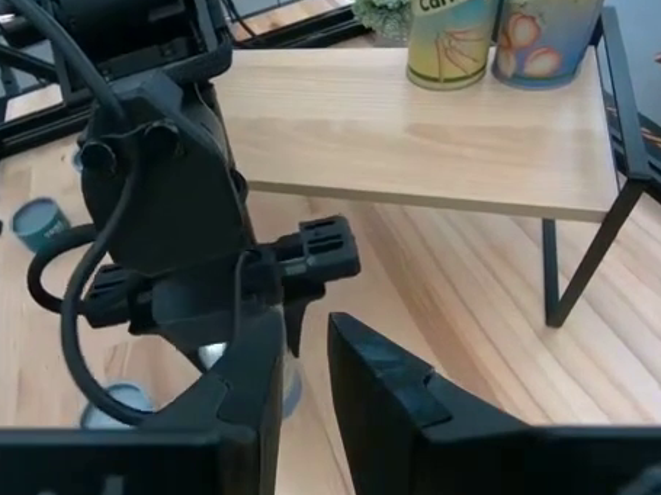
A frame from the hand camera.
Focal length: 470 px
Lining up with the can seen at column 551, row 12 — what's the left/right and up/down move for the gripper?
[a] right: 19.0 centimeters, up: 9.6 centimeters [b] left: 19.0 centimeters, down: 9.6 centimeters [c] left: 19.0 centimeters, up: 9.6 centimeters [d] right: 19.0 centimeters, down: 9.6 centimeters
a
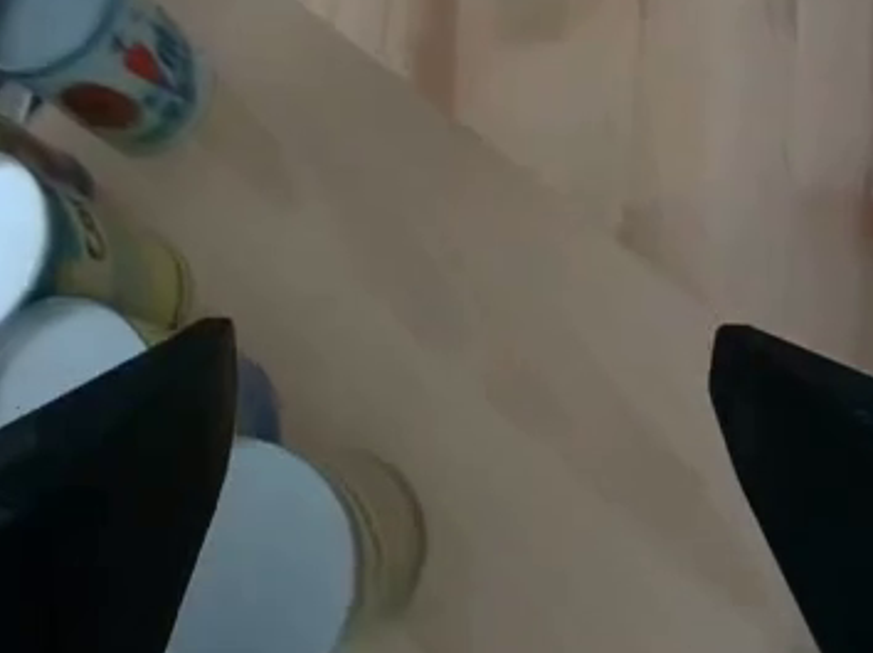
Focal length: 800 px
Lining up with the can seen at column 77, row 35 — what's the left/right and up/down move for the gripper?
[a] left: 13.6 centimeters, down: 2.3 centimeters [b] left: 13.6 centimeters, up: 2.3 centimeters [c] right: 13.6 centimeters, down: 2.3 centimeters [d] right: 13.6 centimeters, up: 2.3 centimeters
b
